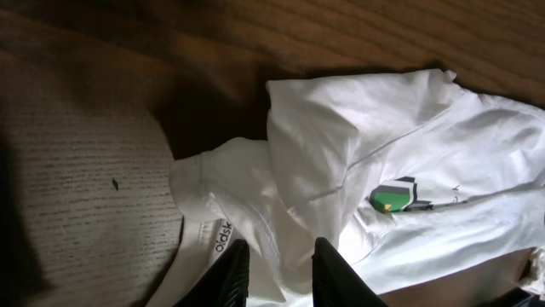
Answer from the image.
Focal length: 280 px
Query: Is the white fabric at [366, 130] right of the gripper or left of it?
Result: My answer: right.
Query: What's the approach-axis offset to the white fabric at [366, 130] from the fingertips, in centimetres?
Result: About 12.6cm, forward only.
